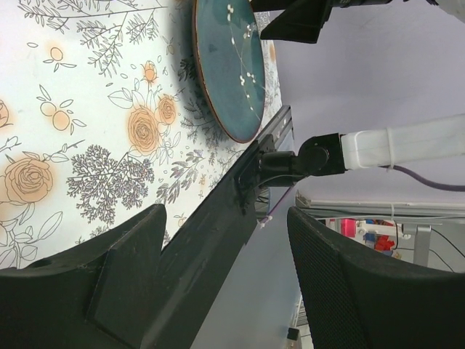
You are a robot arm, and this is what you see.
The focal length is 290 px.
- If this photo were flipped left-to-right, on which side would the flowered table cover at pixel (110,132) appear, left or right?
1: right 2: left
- 1: right
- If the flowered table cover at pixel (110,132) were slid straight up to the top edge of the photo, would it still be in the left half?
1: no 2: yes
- 2: yes
